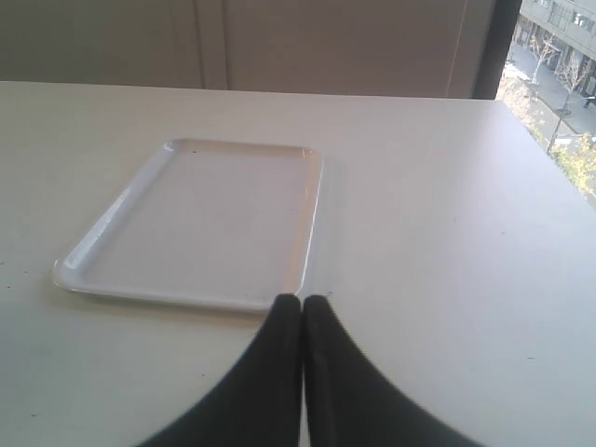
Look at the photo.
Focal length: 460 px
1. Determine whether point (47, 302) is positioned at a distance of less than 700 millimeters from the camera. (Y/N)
Y
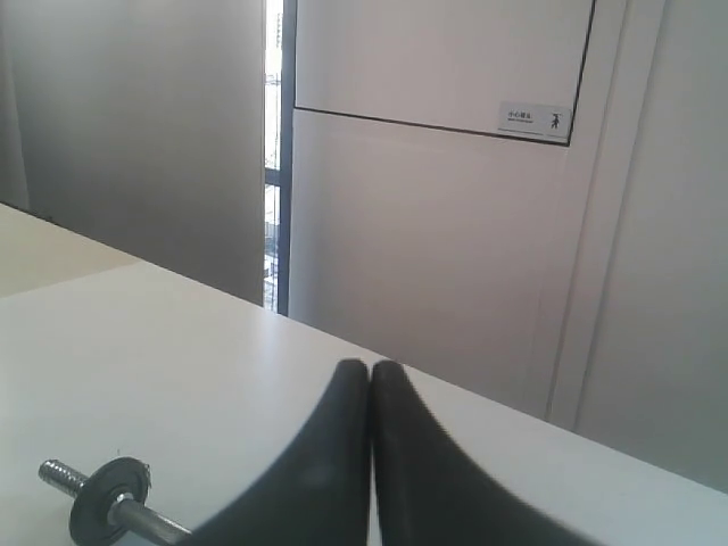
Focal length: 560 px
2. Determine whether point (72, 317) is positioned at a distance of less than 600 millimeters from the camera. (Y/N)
N
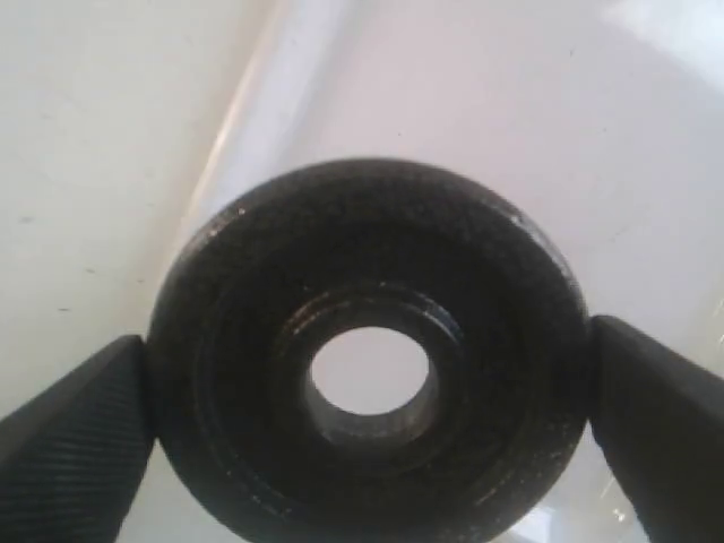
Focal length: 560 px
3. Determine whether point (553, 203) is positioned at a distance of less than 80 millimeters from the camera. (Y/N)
N
